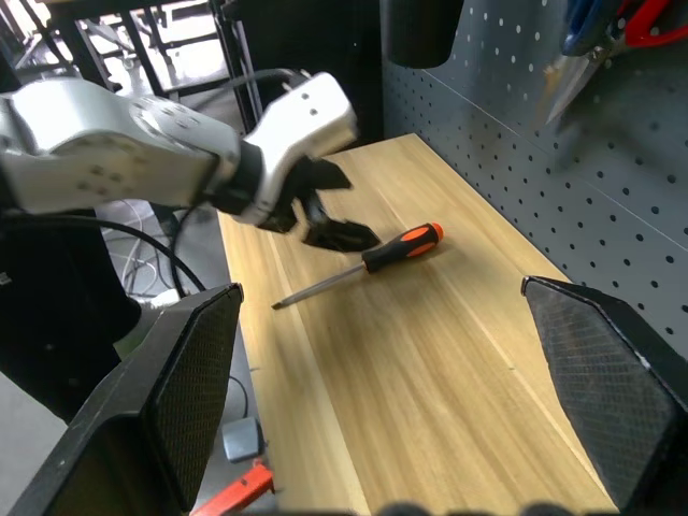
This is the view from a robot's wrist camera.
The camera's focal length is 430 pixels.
How far off is the surface at column 488, row 472 from whoever took this picture? Use cm.
About 26.9 cm.

Check which of the surface at column 446, row 109 and the surface at column 273, row 127 is farther from the camera.
The surface at column 446, row 109.

Tell me how far into the scene the surface at column 143, row 160 sits, measured from the camera. Use cm.
About 24.2 cm.

